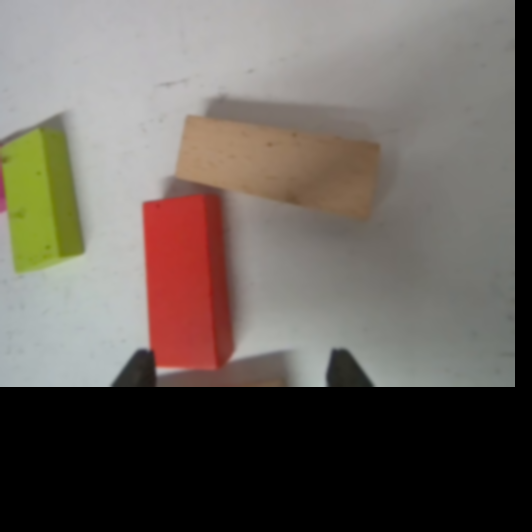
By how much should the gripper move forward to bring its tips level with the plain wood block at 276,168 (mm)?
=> about 53 millimeters
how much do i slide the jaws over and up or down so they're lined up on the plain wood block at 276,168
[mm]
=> 12 millimeters to the right, then 28 millimeters up
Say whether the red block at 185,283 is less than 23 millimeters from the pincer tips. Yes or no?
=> no
